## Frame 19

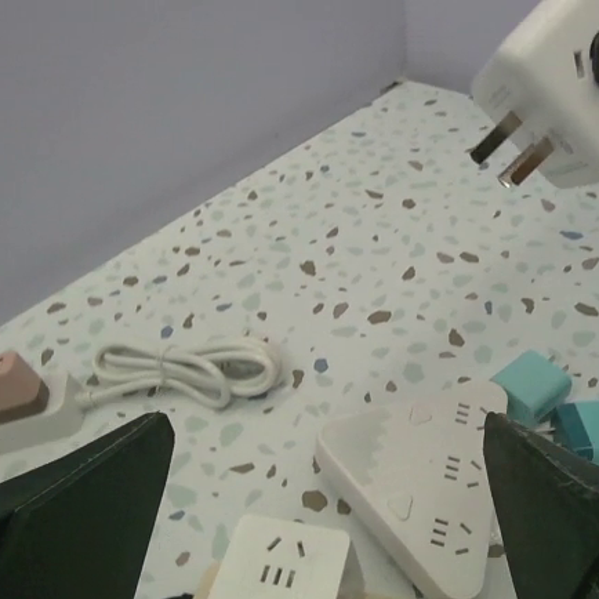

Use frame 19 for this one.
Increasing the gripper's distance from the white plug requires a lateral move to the left.
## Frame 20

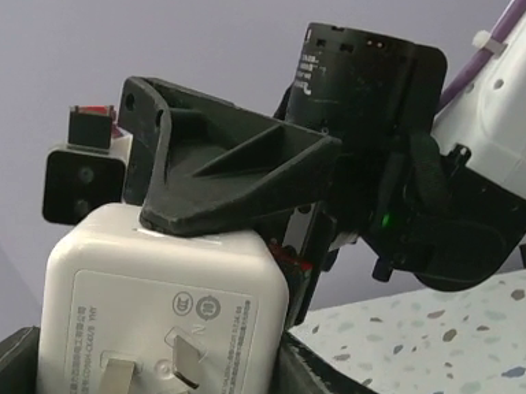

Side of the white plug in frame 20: left.
